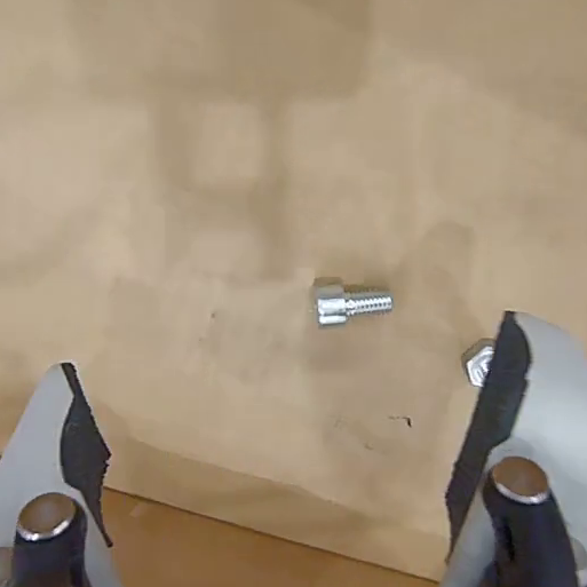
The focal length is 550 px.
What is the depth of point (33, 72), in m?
0.130
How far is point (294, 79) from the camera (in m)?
0.128
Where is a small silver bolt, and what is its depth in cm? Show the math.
Position in the image: (354, 308)
Edges: (314, 304), (393, 304)
Span in pixels = 393 - 314 = 79 px
Physical span ~ 2.2 cm
Distance = focal length * physical span / span in pixels = 550 * 2.2 / 79 = 15.3 cm
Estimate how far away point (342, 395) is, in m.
0.174
